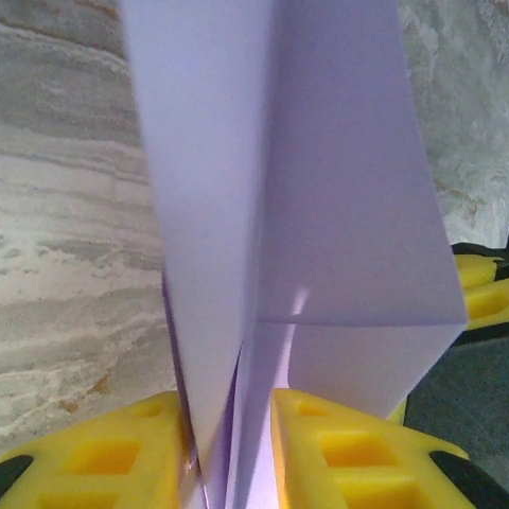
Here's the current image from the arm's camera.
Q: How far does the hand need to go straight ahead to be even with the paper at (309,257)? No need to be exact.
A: 2 centimeters
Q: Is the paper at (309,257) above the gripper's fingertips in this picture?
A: yes
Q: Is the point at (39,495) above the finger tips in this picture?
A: no
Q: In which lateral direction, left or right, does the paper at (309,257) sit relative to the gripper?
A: right
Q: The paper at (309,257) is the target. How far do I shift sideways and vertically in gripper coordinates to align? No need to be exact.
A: right by 2 centimeters and up by 3 centimeters
